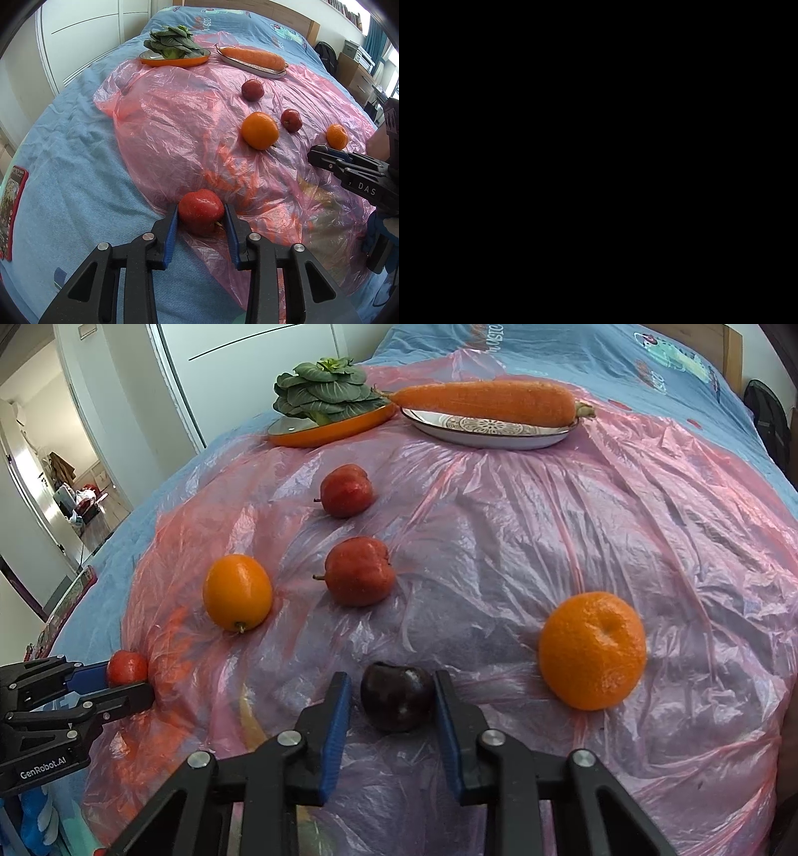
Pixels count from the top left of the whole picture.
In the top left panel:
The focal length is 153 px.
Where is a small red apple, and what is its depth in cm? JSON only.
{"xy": [200, 208], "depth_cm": 10.1}
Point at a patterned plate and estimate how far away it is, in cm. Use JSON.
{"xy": [254, 70], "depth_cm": 26.4}
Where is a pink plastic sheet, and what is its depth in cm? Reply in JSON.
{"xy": [179, 130], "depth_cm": 14.2}
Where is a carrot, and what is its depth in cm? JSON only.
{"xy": [252, 57], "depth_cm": 27.7}
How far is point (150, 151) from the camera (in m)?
0.129
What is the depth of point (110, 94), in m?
0.179
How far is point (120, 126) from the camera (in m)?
0.140
